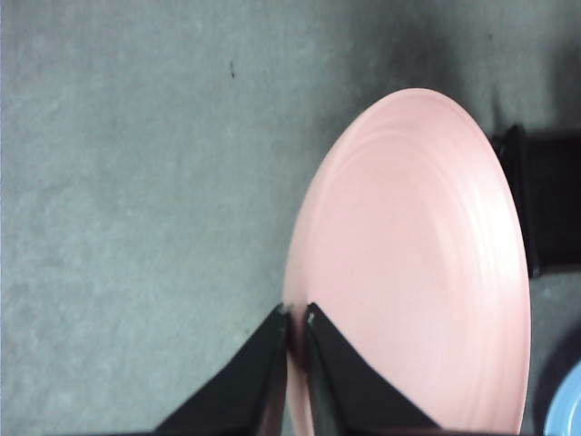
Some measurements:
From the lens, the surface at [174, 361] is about 39.0 centimeters away.
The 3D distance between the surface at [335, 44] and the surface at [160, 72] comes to 17.4 centimeters.
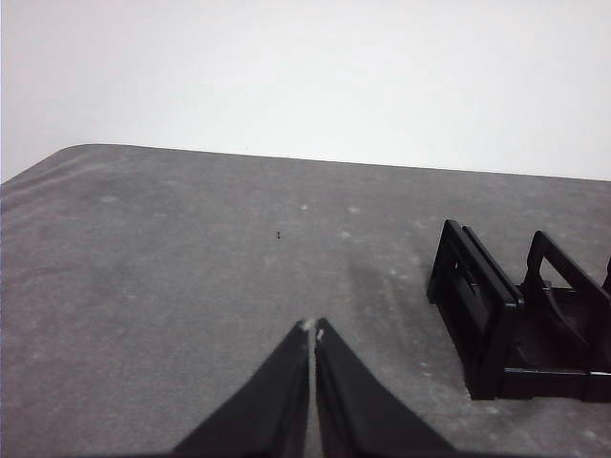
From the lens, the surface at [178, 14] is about 62.9 centimeters away.
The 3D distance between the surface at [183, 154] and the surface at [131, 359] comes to 46.5 centimeters.
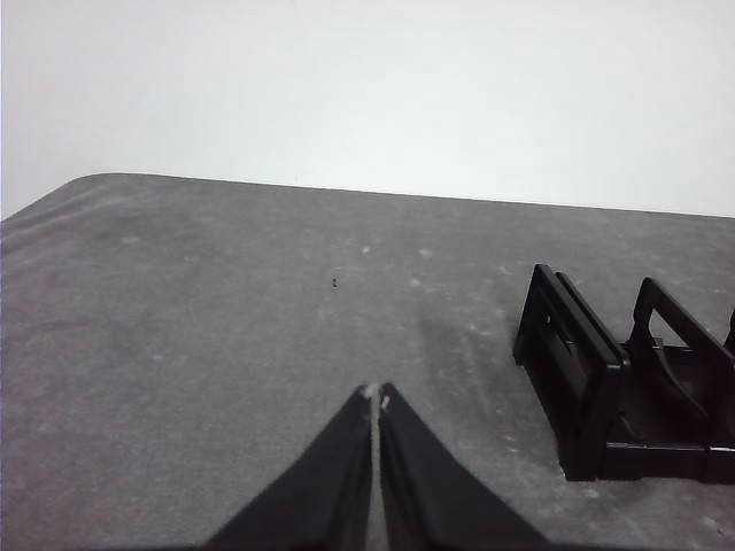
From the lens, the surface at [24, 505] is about 25.0 centimeters away.
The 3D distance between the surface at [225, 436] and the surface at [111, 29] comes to 56.4 centimeters.
